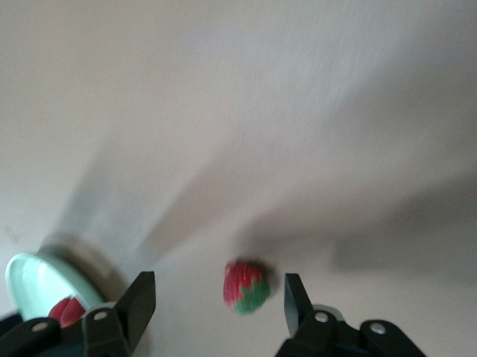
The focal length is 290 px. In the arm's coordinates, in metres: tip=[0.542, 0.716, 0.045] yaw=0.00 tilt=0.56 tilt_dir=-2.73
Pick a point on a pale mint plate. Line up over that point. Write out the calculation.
Pale mint plate: pixel (40, 279)
Going straight down, the gripper lands at: (259, 243)
Offset right in the picture ≈ -0.303 m
Offset up in the picture ≈ -0.131 m
Picture right, in the arm's axes = (cos(yaw), sin(yaw)) = (cos(0.00), sin(0.00)) = (1.000, 0.000)
Picture up, in the arm's axes = (-sin(yaw), cos(yaw)) = (0.000, 1.000)
Move = offset right × picture right + offset up × picture up = -0.303 × (1.000, 0.000) + (-0.131) × (0.000, 1.000) = (-0.303, -0.131) m
Goal = tip + move = (0.542, 0.716) + (-0.303, -0.131) = (0.239, 0.585) m
Length of the move = √((-0.303)² + (-0.131)²) = 0.330 m
Lined up before moving (within 0.02 m)? 0.330 ≥ 0.02, so no
